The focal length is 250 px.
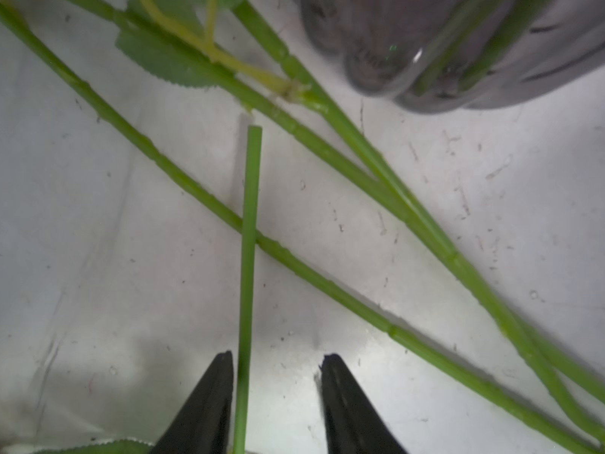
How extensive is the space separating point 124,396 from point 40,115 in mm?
118

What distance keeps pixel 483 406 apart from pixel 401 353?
0.041 meters

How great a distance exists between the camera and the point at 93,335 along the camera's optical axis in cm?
10.6

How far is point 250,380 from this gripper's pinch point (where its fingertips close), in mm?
26

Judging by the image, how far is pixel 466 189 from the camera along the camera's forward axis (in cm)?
9.8

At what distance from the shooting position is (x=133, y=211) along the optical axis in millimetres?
97

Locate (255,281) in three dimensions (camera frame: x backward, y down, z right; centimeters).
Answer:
(-10.3, 2.1, -2.0)

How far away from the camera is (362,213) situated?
9.9 cm

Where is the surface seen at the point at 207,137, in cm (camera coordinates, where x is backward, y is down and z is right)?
(-9.2, -3.1, -3.6)

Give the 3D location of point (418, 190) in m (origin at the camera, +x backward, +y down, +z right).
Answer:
(-0.097, -0.012, 0.042)

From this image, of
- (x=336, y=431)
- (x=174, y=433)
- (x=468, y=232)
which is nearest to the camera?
(x=174, y=433)

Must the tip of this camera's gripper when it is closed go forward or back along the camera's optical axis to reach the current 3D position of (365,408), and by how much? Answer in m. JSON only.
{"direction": "back", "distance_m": 0.025}

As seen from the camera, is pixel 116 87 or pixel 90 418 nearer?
pixel 116 87

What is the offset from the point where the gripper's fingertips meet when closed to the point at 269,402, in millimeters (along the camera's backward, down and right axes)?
(-18, 24, -7)

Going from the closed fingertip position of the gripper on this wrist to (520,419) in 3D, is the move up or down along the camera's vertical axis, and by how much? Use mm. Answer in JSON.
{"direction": "down", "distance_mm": 24}

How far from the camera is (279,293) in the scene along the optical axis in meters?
0.104

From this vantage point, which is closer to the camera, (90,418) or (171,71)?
(171,71)

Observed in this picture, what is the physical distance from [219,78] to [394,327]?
0.110 metres

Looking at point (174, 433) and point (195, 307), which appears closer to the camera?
point (174, 433)

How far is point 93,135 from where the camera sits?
91mm

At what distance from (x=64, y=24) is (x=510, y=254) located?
182mm

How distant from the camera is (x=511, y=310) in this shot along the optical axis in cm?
10.6

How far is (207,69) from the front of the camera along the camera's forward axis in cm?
8.5

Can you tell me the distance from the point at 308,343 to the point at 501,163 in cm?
9.6

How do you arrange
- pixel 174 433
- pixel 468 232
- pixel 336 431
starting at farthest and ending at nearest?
pixel 468 232
pixel 336 431
pixel 174 433

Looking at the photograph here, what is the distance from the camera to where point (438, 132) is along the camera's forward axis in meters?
0.094

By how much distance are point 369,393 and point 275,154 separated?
10.2cm
